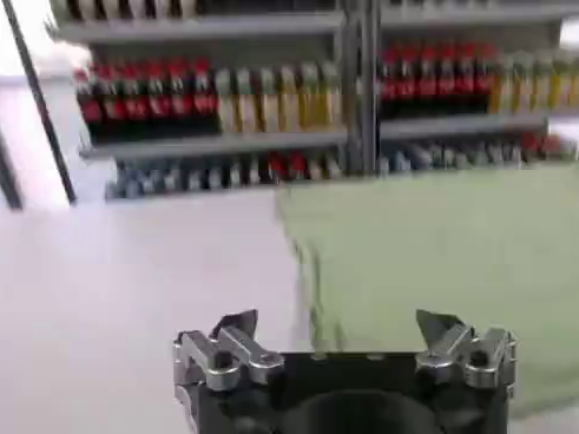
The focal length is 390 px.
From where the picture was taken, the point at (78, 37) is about 1084 mm away.
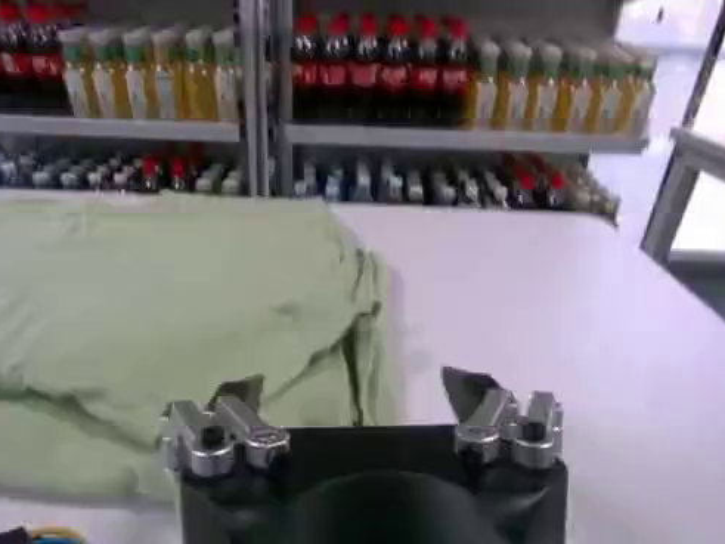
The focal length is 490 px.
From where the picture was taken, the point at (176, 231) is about 469 mm away.
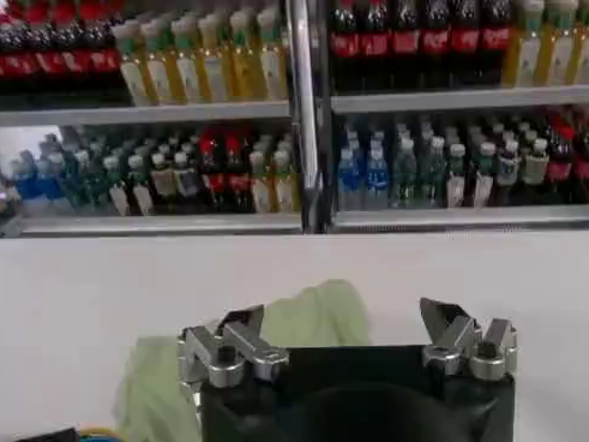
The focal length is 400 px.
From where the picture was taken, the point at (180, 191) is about 1210 mm away.
